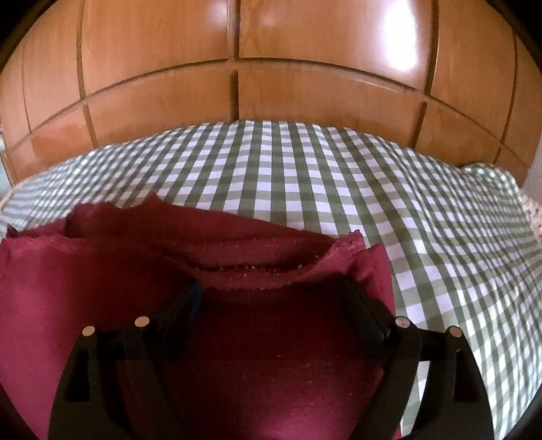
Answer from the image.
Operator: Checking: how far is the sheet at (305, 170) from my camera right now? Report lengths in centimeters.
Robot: 23.9 centimeters.
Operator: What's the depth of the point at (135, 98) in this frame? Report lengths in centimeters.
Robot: 30.8 centimeters.
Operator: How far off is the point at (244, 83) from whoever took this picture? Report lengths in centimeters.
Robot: 30.6 centimeters.
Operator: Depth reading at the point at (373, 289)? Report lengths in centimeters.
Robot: 9.9 centimeters.
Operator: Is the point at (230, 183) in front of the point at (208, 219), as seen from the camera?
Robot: No.
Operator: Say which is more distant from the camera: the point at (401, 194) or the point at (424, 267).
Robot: The point at (401, 194).
